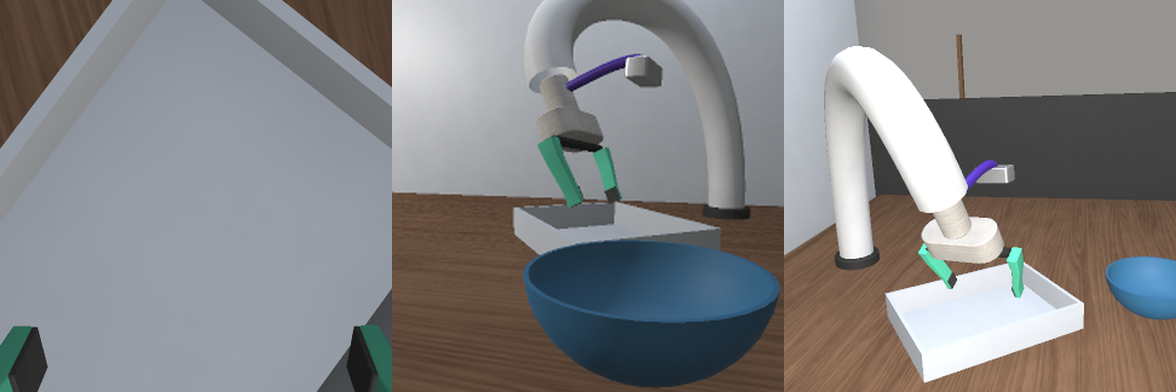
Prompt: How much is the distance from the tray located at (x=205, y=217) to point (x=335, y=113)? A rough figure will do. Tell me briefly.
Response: Close to 8 cm.

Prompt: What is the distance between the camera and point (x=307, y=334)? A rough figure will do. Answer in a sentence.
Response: It's roughly 21 cm from the lens.

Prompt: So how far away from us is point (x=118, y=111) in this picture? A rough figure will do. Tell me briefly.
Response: Somewhere near 20 cm.

